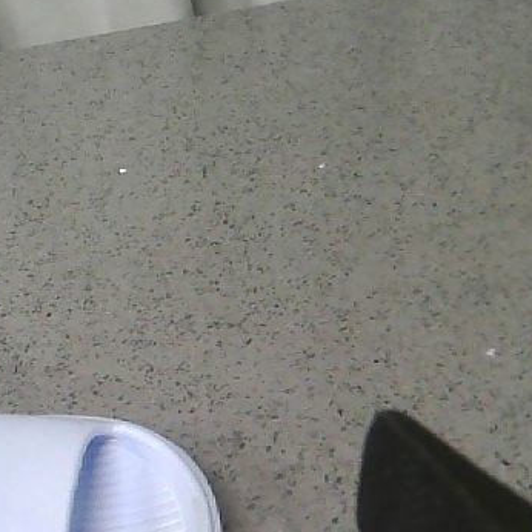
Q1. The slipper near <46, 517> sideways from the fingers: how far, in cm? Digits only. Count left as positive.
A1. 3.7

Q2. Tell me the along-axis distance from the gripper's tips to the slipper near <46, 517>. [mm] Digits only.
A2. 108

